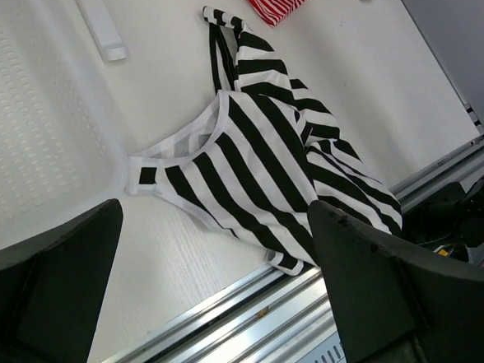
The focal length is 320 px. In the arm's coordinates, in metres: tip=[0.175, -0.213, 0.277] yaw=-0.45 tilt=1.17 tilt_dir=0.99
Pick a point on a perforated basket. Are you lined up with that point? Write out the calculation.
Perforated basket: at (42, 157)
Going straight down, the gripper lands at: (157, 241)
Error right in the image: about -0.142 m
Error up in the image: about 0.094 m
Image right, in the arm's axes = (cos(yaw), sin(yaw)) = (cos(-0.45), sin(-0.45)) = (0.900, -0.435)
Image up, in the arm's axes = (-sin(yaw), cos(yaw)) = (0.435, 0.900)
Move = error right * image right + error up * image up = -0.142 * (0.900, -0.435) + 0.094 * (0.435, 0.900) = (-0.087, 0.146) m
Target = tip + move = (0.175, -0.213) + (-0.087, 0.146) = (0.088, -0.067) m
Length of the move = sqrt((-0.087)^2 + 0.146^2) = 0.170 m
Lined up (within 0.02 m)? 0.170 >= 0.02, so no
